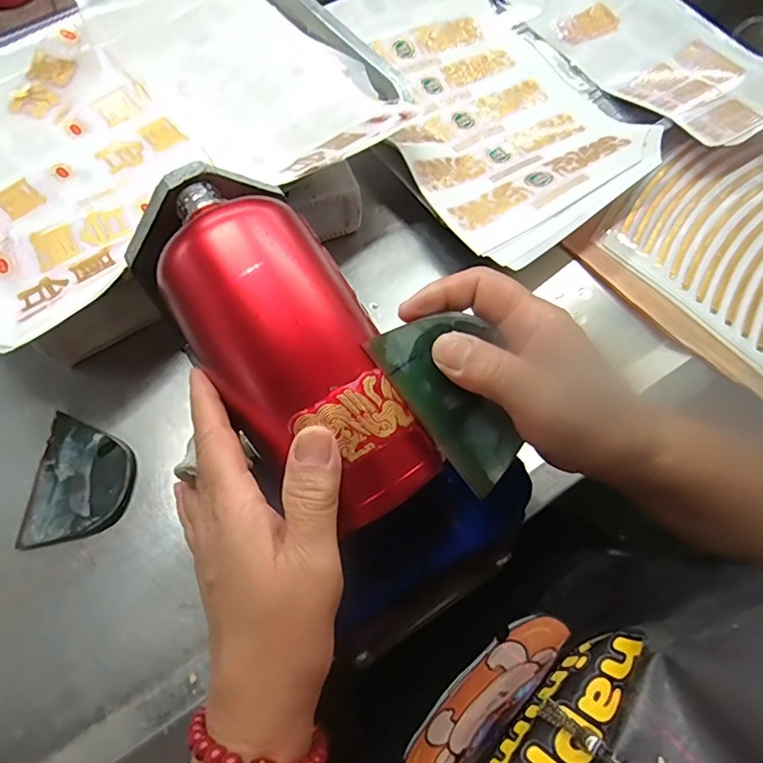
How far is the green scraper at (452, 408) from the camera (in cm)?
25.1
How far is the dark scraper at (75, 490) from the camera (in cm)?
33.7
